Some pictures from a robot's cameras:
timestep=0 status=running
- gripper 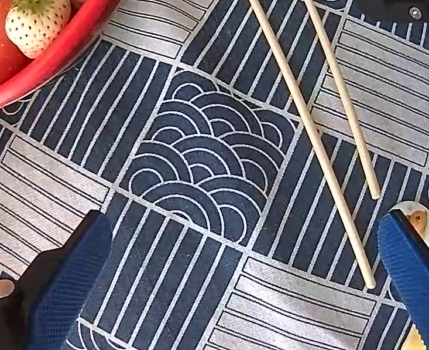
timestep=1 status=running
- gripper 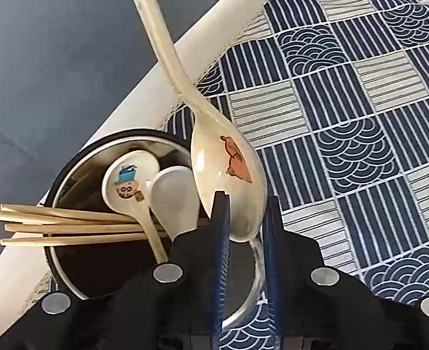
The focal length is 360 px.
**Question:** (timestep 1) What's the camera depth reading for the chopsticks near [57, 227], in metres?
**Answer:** Looks like 0.186 metres.

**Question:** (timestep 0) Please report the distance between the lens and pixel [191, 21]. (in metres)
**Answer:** Looks like 0.195 metres.

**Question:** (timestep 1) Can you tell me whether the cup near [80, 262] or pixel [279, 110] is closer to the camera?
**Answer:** The cup near [80, 262] is closer.

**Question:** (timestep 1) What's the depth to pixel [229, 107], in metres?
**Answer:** Approximately 0.388 metres.

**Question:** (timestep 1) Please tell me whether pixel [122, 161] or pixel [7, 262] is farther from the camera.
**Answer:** Farther: pixel [7, 262]

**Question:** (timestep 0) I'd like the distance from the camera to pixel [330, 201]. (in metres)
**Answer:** Close to 0.176 metres.

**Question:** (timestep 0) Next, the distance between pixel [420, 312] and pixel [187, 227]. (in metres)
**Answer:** About 0.120 metres apart.

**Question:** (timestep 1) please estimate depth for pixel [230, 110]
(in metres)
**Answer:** Maybe 0.387 metres.

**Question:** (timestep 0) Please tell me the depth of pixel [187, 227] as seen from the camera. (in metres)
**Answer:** Close to 0.180 metres.

